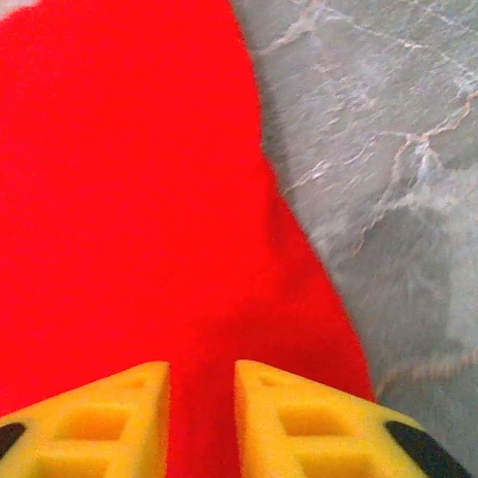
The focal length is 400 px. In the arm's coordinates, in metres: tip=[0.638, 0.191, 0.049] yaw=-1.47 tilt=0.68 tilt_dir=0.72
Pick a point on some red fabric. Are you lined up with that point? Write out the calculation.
Red fabric: at (80, 220)
Where the gripper would land, going straight down: (230, 361)
Offset right in the image ≈ -0.051 m
Offset up in the image ≈ 0.040 m
Image right, in the arm's axes = (cos(yaw), sin(yaw)) = (cos(-1.47), sin(-1.47)) = (0.101, -0.995)
Image up, in the arm's axes = (-sin(yaw), cos(yaw)) = (0.995, 0.101)
Move = offset right × image right + offset up × image up = -0.051 × (0.101, -0.995) + 0.040 × (0.995, 0.101) = (0.035, 0.055) m
New position = tip + move = (0.638, 0.191) + (0.035, 0.055) = (0.673, 0.246) m
Distance to move = √(0.035² + 0.055²) = 0.065 m
Lined up (within 0.02 m)? 0.065 ≥ 0.02, so no
